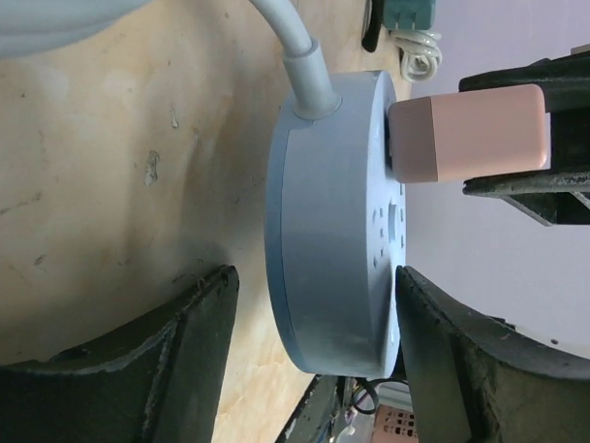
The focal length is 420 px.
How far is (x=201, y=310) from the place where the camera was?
10.7 cm

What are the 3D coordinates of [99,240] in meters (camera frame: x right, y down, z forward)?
(-0.044, 0.004, 0.095)

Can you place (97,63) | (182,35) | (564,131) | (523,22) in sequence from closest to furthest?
(97,63), (182,35), (564,131), (523,22)

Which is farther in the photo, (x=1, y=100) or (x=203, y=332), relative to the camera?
(x=203, y=332)

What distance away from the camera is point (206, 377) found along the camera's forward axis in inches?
4.42

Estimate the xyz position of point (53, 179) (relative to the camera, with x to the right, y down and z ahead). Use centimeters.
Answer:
(-4.6, -0.8, 8.2)

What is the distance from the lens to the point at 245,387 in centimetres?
18.9

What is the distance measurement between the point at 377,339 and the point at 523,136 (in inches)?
2.88

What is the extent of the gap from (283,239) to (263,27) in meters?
0.086

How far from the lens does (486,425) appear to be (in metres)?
0.068

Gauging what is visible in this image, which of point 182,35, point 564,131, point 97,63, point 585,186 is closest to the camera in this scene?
point 97,63

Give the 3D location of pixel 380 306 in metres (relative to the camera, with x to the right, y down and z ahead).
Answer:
(0.025, 0.025, 0.121)

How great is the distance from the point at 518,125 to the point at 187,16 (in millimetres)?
98

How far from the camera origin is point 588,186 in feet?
0.432

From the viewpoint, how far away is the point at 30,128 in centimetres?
7.6

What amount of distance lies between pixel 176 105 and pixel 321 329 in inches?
2.86

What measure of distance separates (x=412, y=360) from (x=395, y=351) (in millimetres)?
32

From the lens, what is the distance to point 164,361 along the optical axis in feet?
0.268

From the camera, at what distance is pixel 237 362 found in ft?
0.578

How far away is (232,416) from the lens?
0.179 metres

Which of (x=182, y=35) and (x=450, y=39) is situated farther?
(x=450, y=39)

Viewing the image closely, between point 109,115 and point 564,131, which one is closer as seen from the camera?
point 109,115
